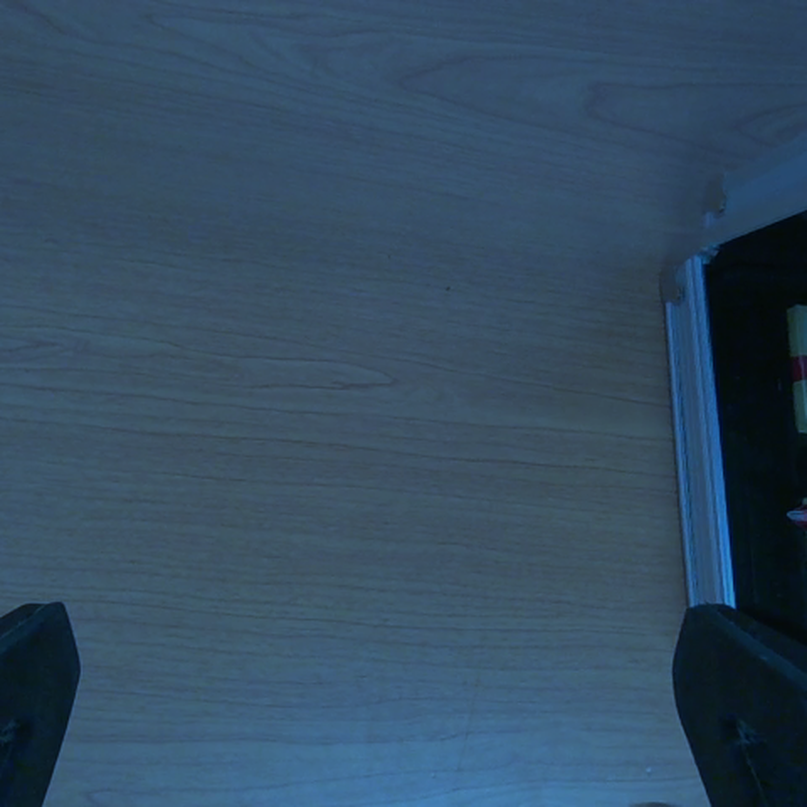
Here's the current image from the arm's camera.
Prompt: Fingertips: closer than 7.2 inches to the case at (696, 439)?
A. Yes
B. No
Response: B

